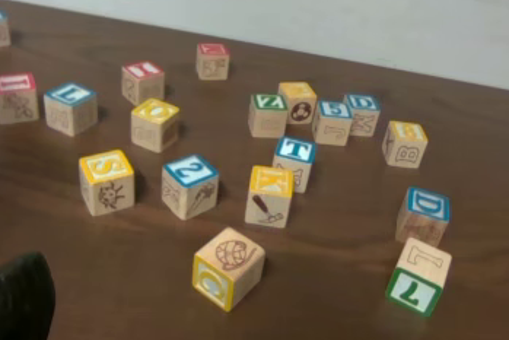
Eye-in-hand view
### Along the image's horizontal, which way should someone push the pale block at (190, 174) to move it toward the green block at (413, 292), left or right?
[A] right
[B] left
A

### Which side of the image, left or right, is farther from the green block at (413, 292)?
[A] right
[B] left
B

